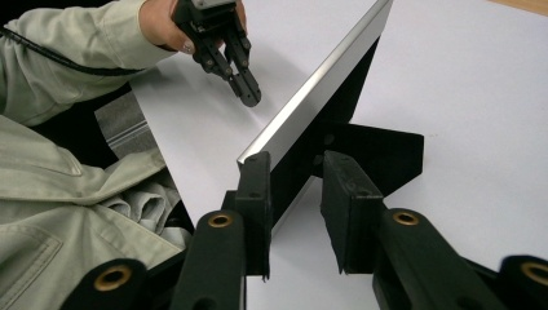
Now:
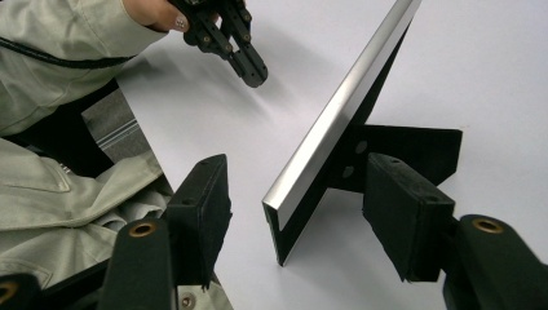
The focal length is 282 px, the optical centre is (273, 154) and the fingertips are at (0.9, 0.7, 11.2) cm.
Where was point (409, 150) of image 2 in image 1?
[373, 149]
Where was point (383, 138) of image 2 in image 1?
[349, 136]
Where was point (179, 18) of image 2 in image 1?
[186, 43]
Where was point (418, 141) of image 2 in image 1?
[383, 141]
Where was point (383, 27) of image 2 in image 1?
[350, 35]
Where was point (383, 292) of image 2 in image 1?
[339, 280]
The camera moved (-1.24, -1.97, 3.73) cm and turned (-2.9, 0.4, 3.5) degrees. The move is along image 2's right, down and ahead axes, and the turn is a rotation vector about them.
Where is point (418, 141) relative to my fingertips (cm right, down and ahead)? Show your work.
Same point in image 1: (383, 141)
Lens distortion: small
With the camera's turn undone = (383, 141) rotated by (2.9, -0.4, -3.5) degrees = (380, 120)
Shift in x = 380 - 418 = -38 px
Pixels from centre = 380 - 273 = 107 px
Depth = (focal length * move right - pixels from centre * move ahead) / shift = (282 * (-1.24) - 107 * 3.73) / (-38) = (-349.68 - 399.11) / (-38) = -748.79 / (-38) = 19.7 cm
Right of the camera = (x - centre x) * depth / focal length = (418 - 273) * 19.7 / 282 = 10.1 cm
Down from the camera = (y - centre y) * depth / focal length = (141 - 154) * 19.7 / 282 = -0.9 cm
From the fingertips = (right, down, depth) - fingertips = (10.1, -0.9, 19.7) - (0.9, 0.7, 11.2) = (9.2, -1.6, 8.5) cm
Between the fingers? no
